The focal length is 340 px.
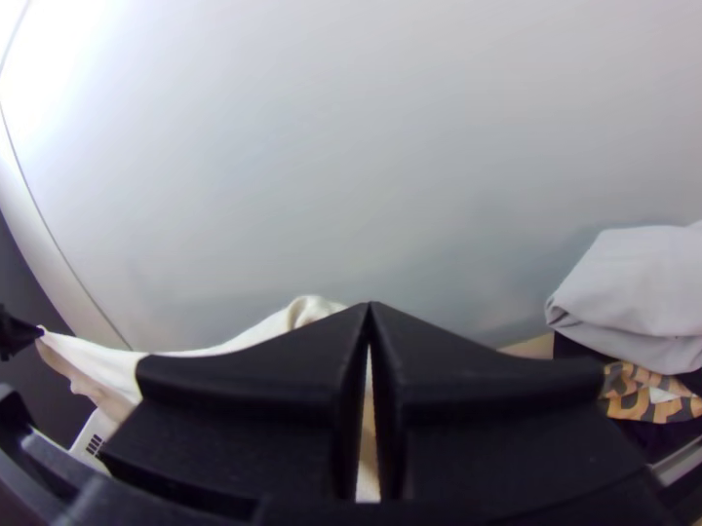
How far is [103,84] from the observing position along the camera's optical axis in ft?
1.565

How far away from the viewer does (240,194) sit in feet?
1.832

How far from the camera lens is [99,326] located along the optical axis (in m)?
1.060

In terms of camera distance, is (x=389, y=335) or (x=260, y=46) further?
(x=260, y=46)

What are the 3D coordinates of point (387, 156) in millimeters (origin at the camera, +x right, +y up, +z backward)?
(53, 157, -474)

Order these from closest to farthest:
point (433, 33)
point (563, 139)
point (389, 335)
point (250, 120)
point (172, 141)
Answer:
1. point (389, 335)
2. point (433, 33)
3. point (563, 139)
4. point (250, 120)
5. point (172, 141)

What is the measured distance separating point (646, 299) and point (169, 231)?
0.793 m

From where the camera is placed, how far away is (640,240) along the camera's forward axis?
0.260m

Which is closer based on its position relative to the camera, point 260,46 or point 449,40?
point 449,40

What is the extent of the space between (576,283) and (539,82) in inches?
11.46

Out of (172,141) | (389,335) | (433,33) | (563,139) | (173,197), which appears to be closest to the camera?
(389,335)

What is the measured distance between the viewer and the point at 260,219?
1.903 feet

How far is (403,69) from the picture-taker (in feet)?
1.303

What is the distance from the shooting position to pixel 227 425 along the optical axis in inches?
1.61

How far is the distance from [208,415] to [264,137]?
51.3 cm

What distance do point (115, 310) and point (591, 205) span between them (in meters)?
1.313

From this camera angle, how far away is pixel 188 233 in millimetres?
636

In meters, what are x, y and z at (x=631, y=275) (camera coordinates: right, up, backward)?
(0.264, -0.021, -0.236)

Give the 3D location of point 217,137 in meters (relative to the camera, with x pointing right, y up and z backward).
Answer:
(-0.227, 0.204, -0.504)

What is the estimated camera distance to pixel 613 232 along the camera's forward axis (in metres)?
0.316

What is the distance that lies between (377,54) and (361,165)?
16.9 cm

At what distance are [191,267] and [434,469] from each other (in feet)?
2.464

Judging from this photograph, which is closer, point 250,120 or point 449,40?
point 449,40
